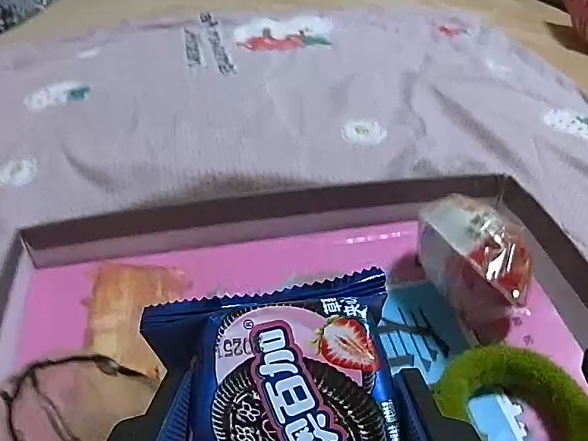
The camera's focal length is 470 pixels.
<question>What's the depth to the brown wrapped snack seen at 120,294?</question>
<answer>20.4 cm</answer>
